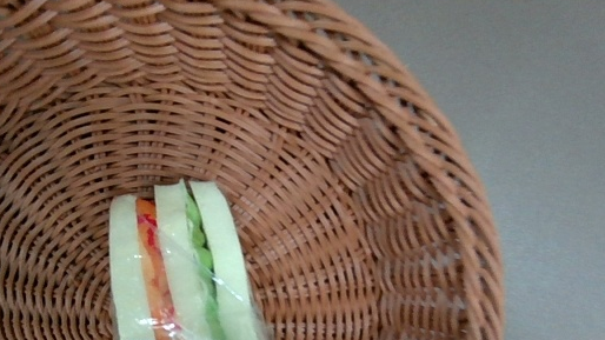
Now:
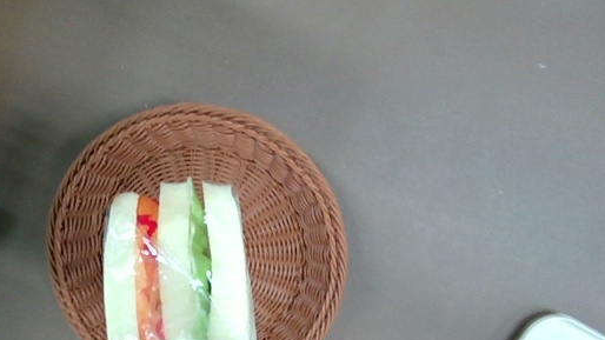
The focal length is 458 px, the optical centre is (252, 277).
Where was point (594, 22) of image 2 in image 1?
out of view
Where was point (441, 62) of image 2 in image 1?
out of view
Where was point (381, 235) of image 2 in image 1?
[528, 323]
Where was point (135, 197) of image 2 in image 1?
moved
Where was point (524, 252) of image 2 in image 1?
out of view
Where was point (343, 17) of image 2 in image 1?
out of view
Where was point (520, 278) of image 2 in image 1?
out of view
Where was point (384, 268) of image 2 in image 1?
out of view
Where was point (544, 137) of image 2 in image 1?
out of view
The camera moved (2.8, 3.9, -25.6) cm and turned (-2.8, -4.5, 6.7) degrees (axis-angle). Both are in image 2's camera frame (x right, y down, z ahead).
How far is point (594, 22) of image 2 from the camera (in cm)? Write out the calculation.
In image 1: out of view, so can't triangulate
Depth by eye ~ 42.2 cm
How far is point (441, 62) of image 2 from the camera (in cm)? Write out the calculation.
In image 1: out of view, so can't triangulate
Depth by eye ~ 43.6 cm
